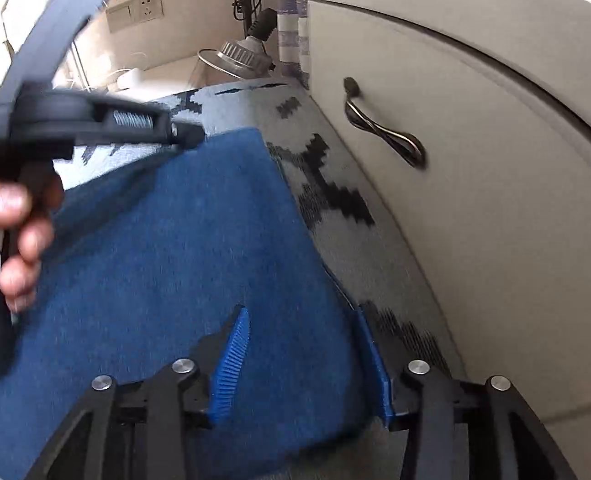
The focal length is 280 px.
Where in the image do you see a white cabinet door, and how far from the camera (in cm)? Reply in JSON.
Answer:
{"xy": [504, 196], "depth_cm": 8.9}

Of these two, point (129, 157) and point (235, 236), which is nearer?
point (235, 236)

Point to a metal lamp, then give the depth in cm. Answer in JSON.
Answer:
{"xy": [240, 53], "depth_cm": 44.7}

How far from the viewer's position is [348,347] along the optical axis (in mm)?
117

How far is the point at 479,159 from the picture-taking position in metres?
0.10

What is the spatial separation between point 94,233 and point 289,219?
0.442 ft

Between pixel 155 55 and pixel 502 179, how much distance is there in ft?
2.92

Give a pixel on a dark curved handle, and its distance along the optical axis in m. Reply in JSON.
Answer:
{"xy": [407, 146], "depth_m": 0.149}

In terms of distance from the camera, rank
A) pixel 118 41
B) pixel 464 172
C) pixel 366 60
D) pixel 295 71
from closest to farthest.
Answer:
pixel 464 172, pixel 366 60, pixel 295 71, pixel 118 41

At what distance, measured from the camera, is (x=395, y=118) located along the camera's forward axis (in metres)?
0.16

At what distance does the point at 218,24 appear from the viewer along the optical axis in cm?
60.4

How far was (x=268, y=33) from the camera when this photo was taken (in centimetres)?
44.5

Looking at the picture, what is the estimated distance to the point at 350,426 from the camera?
0.10 m

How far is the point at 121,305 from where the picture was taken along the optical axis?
5.17 inches

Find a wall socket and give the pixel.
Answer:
(145, 10)

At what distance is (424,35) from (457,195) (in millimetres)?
84

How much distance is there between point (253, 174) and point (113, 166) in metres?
0.21

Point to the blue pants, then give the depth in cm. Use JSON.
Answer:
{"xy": [171, 261], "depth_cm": 14.7}

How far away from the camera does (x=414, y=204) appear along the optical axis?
0.17 m

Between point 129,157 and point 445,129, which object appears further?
point 129,157

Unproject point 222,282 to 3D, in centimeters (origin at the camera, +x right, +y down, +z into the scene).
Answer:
(-3.7, 2.1, 13.8)

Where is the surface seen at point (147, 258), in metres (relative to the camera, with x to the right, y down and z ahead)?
(-0.086, 0.010, 0.149)
